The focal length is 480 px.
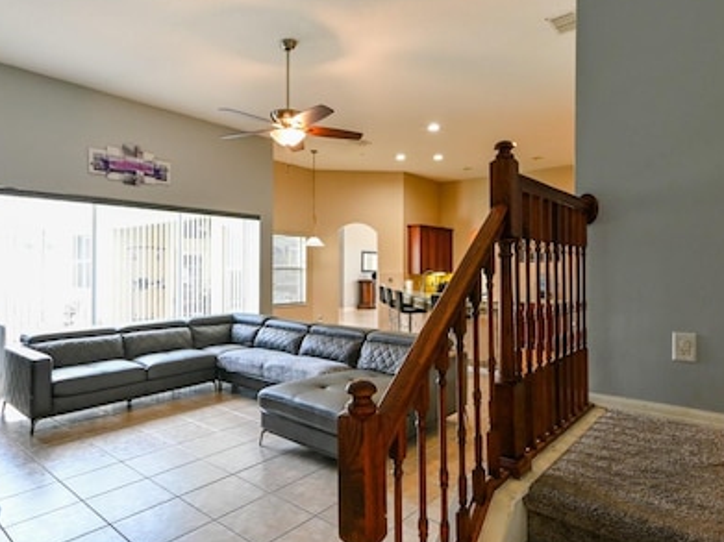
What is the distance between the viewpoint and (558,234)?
179 centimetres

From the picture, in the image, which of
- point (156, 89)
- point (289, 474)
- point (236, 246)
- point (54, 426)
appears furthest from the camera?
point (236, 246)

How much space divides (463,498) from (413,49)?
3.87 meters

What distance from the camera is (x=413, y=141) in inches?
291

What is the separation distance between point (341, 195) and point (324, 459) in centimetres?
679

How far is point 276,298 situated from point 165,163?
3.67 metres

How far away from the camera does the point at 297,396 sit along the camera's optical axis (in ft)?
11.4

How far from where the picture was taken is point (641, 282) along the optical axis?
1.99 metres

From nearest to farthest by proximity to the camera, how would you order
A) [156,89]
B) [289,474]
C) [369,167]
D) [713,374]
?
[713,374] → [289,474] → [156,89] → [369,167]

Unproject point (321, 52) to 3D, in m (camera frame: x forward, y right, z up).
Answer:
(4.28, -0.37, 2.01)

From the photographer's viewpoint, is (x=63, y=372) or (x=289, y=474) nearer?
(x=289, y=474)

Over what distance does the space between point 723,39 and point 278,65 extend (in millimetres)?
3712

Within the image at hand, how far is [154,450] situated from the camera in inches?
142

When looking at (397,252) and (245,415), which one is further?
(397,252)

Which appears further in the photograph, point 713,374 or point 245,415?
point 245,415

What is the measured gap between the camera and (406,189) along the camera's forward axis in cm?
973

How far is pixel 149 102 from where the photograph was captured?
5568 mm

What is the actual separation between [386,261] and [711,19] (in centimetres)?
791

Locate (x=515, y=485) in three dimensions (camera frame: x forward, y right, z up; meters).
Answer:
(1.47, 0.46, -0.63)

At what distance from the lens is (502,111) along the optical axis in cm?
598

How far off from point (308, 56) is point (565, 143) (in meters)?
4.76

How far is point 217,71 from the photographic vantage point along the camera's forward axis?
467 cm

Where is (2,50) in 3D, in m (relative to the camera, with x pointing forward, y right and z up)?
(4.16, -3.21, 1.98)
